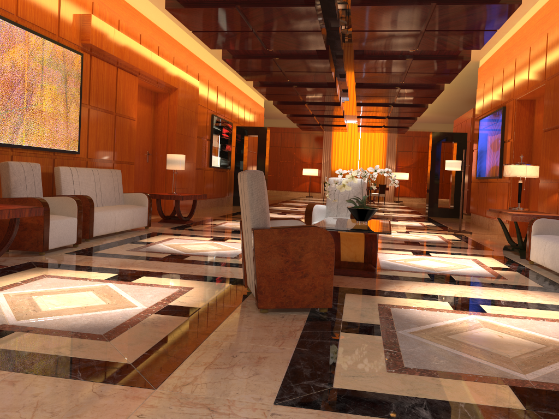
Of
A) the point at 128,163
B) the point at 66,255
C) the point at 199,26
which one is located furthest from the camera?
the point at 128,163

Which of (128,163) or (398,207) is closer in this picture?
(128,163)

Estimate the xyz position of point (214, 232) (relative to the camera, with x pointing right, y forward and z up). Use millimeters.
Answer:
(-1047, 7827, -680)

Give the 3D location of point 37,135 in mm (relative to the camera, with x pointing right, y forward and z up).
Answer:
(-3045, 6098, 696)

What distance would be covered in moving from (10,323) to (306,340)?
5.65ft

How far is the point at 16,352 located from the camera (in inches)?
93.5

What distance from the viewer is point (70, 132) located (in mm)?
6778

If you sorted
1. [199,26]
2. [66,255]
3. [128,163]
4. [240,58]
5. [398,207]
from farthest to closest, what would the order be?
1. [398,207]
2. [240,58]
3. [128,163]
4. [199,26]
5. [66,255]

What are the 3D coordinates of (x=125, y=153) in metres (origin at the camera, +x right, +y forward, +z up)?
(-2.70, 8.50, 0.64)

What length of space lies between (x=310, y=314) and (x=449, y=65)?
7.67 meters

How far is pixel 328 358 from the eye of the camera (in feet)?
8.17

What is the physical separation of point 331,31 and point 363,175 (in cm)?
630

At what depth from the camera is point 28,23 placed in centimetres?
593

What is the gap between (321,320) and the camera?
10.4 ft

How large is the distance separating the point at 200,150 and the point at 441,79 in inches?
238

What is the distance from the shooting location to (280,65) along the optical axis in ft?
33.3

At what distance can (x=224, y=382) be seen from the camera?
2.14m

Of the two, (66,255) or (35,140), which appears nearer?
(66,255)

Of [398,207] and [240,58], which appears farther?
[398,207]

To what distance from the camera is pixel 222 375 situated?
2.21 metres

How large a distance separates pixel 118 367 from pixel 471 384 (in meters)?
1.64

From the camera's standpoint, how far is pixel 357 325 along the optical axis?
307 cm

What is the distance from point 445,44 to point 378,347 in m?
6.70
